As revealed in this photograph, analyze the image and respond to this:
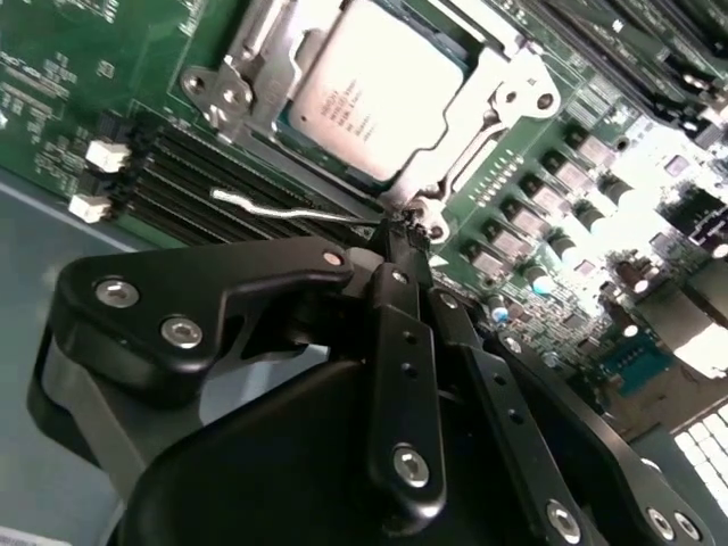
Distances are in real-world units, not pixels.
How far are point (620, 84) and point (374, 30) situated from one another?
0.253 feet

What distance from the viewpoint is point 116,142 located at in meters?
0.134

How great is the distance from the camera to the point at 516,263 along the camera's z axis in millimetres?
174

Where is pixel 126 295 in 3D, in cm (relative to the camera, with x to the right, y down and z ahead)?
(-3.9, 0.4, 7.3)

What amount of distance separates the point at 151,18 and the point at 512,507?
0.497 ft

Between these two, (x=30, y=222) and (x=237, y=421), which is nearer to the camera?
(x=237, y=421)

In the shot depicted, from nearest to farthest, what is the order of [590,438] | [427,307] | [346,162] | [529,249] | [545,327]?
[590,438] → [427,307] → [346,162] → [529,249] → [545,327]

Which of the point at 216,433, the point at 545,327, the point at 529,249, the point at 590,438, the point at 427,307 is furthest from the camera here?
the point at 545,327

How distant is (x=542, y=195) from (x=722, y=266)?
0.263 feet

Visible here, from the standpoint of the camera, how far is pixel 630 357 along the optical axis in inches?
7.58

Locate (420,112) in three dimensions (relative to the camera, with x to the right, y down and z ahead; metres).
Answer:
(0.018, -0.048, 0.137)

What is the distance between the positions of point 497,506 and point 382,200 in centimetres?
10.5

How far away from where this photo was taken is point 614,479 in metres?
0.083

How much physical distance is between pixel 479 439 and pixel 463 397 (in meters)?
0.012

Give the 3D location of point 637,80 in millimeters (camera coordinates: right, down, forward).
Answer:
(84, -58, 135)

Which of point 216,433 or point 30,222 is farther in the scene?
point 30,222

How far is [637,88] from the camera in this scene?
0.137 metres

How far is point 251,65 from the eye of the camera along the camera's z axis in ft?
0.432

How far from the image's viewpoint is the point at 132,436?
0.211 ft

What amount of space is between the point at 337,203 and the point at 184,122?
56mm

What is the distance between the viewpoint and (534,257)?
0.567 feet

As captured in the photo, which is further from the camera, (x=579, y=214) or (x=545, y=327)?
(x=545, y=327)

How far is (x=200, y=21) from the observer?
0.428ft
